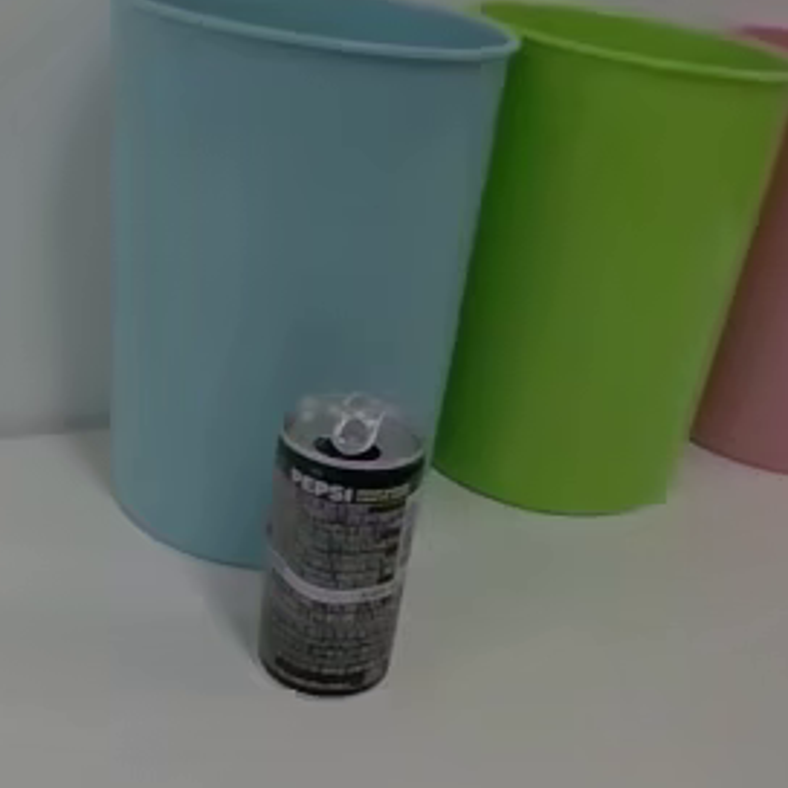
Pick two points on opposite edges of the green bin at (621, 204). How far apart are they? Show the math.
True size ~ 26.4 cm
Edges: (593, 510), (648, 18)
Size in pixels = sqrt((648 - 593)**2 + (510 - 18)**2) = 495 px
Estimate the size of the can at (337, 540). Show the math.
True size ~ 11.4 cm
Edges: (312, 694), (362, 394)
Size in pixels = sqrt((362 - 312)**2 + (694 - 394)**2) = 304 px
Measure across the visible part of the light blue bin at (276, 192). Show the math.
True size ~ 14.2 cm
Edges: (115, 247), (457, 304)
Size in pixels = sqrt((457 - 115)**2 + (304 - 247)**2) = 347 px
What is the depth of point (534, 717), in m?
0.435
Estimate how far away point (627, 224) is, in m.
0.506
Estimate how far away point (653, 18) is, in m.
0.602
